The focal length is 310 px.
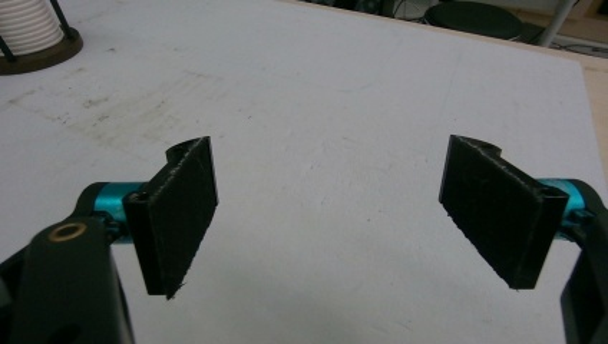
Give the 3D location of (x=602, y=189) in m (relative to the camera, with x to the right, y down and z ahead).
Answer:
(0.211, 0.013, 0.218)

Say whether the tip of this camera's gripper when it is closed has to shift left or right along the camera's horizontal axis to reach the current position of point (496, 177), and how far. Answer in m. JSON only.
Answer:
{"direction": "right", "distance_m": 0.043}

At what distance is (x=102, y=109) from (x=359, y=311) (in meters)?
0.272

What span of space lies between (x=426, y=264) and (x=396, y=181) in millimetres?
64

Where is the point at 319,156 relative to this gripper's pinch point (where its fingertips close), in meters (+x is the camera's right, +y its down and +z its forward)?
(0.003, -0.018, 0.124)

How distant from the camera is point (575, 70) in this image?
1.111 ft

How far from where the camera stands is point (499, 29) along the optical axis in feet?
3.206

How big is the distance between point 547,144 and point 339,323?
8.95 inches

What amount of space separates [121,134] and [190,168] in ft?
0.663

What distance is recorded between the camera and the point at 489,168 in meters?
0.086

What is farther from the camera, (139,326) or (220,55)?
(220,55)

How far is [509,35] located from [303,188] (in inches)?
42.54

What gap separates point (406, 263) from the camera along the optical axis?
176 millimetres

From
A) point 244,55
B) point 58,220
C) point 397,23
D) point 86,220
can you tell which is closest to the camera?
point 86,220

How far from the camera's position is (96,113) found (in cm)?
27.3

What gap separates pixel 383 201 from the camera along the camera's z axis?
0.207 metres

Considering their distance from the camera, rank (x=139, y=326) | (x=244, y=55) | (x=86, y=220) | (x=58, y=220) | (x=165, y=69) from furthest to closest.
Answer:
1. (x=244, y=55)
2. (x=165, y=69)
3. (x=58, y=220)
4. (x=139, y=326)
5. (x=86, y=220)

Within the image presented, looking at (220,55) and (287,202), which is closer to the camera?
(287,202)

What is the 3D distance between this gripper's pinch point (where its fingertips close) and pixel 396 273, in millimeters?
88

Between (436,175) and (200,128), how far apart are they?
0.189m

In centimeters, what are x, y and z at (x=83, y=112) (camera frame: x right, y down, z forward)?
(-19.4, -5.2, 27.4)

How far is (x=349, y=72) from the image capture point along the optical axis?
0.329m

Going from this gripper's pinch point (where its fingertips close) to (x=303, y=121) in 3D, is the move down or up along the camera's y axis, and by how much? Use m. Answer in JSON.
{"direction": "up", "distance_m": 0.050}

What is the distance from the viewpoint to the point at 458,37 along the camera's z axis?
39.5cm

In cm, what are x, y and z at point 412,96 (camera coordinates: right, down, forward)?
(10.4, -7.1, 29.7)

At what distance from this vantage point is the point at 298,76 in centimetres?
32.2
